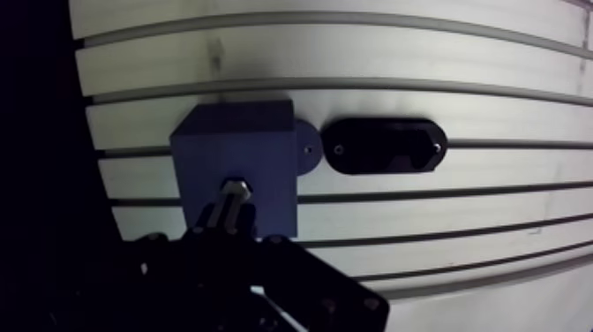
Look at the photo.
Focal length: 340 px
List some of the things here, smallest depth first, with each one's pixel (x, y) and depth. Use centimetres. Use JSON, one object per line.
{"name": "blue box", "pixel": [254, 142], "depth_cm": 19.3}
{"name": "black oval plastic part", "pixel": [351, 146], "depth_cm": 25.5}

